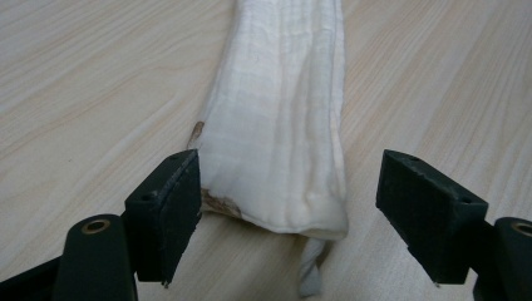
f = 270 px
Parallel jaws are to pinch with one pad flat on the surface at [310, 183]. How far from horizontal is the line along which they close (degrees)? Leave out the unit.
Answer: 74
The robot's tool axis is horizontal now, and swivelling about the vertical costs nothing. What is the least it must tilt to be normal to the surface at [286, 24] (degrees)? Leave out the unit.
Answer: 84
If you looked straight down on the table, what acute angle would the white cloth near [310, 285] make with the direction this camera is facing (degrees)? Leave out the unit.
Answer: 7
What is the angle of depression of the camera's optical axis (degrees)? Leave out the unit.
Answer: 63
